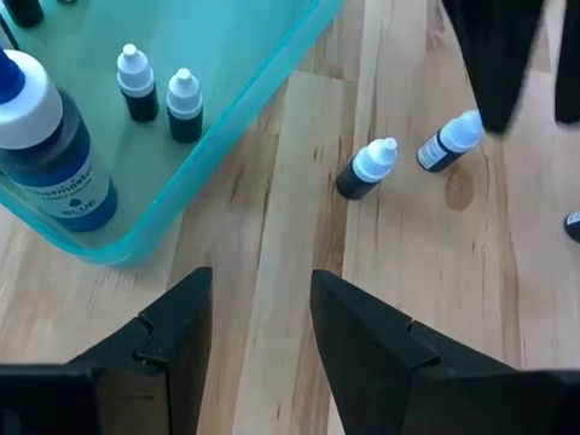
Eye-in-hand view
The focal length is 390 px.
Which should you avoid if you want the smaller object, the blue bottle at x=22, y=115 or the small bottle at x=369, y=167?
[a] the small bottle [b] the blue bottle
[b]
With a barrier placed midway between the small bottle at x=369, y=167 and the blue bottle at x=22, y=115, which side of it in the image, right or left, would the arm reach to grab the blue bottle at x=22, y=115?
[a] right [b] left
[b]
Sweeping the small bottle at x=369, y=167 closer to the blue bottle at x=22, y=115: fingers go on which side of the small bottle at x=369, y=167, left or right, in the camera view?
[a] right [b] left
[a]
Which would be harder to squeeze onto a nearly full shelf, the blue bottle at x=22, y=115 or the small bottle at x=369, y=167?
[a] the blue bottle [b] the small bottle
[a]
